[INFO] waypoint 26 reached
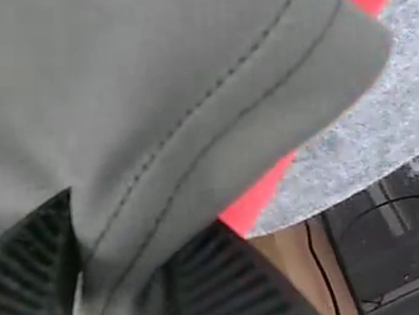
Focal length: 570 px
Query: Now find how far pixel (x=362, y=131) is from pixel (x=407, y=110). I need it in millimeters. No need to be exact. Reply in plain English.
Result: Straight line: 15 mm.
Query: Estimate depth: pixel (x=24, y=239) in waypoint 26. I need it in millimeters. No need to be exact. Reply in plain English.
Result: It's 103 mm away.
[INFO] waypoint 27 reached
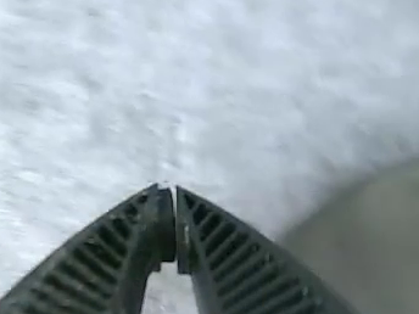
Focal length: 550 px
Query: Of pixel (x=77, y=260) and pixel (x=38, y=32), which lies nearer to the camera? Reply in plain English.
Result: I'd say pixel (x=77, y=260).
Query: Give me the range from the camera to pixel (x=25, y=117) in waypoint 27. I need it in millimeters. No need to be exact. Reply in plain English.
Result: It's 235 mm away.
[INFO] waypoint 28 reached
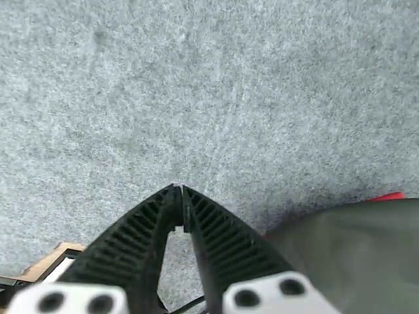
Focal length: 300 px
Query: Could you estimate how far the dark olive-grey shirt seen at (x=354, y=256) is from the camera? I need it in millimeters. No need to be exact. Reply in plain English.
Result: 256 mm.
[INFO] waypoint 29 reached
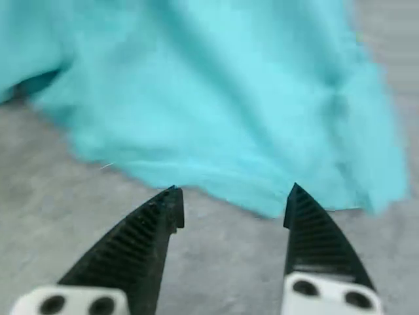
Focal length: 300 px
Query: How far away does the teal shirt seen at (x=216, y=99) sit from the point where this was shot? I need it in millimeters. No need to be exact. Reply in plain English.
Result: 214 mm.
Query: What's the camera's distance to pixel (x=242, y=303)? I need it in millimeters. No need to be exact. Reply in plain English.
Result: Looks like 263 mm.
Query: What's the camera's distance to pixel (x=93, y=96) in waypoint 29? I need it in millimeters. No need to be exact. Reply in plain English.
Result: 198 mm.
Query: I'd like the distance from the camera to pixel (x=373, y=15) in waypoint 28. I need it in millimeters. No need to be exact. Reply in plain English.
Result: Depth: 191 mm.
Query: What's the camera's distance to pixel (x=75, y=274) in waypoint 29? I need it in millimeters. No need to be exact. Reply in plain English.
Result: Looks like 83 mm.
